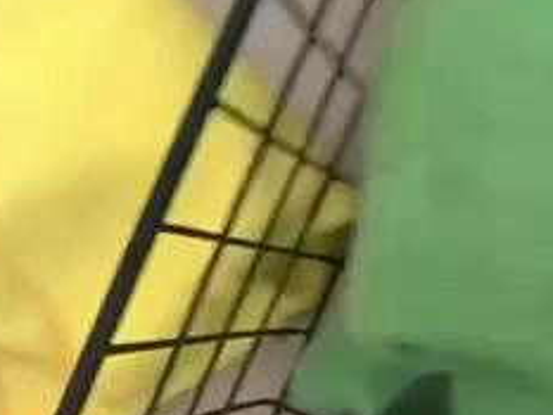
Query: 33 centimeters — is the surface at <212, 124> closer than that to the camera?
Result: Yep.
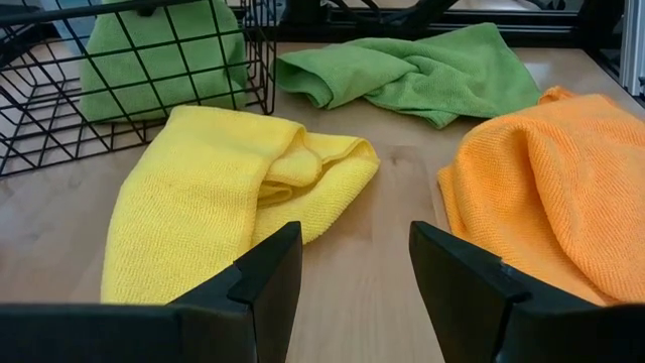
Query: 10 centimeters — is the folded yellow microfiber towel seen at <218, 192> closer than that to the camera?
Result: Nope.
